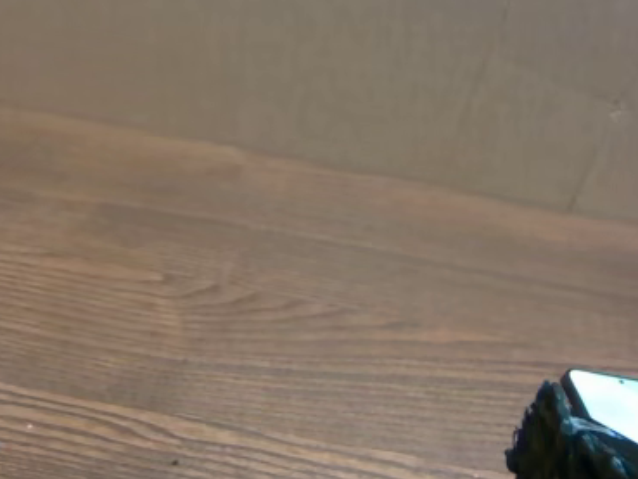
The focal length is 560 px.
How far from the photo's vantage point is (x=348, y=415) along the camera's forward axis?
12.75 inches

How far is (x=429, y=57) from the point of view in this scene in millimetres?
577

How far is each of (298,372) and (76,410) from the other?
0.129 meters

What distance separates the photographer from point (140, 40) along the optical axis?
0.565 meters

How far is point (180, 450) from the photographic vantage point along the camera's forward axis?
0.279 m

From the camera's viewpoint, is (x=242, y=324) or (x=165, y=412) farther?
(x=242, y=324)

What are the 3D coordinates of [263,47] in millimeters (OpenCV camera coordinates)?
(-58, -197, 570)

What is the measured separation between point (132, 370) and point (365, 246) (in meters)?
0.239

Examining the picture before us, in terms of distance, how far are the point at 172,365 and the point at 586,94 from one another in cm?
50.1

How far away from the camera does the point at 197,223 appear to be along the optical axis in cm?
46.3

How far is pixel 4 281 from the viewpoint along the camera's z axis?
353 mm

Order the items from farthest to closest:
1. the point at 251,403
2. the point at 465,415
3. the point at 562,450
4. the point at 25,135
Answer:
the point at 25,135 → the point at 465,415 → the point at 251,403 → the point at 562,450

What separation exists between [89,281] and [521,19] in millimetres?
466

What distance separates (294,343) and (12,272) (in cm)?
19.6

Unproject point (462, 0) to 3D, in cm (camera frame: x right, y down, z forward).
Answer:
(13.7, -23.0, 55.0)

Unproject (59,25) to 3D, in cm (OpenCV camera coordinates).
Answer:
(-27.1, -22.4, 55.6)

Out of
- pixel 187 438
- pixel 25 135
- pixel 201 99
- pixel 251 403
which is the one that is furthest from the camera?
pixel 201 99

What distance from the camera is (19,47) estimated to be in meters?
0.567

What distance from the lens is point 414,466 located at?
1.003 ft

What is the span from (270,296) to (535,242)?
0.295m

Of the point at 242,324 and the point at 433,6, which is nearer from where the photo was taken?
the point at 242,324

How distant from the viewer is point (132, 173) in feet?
1.687

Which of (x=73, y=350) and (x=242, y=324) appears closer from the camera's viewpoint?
(x=73, y=350)
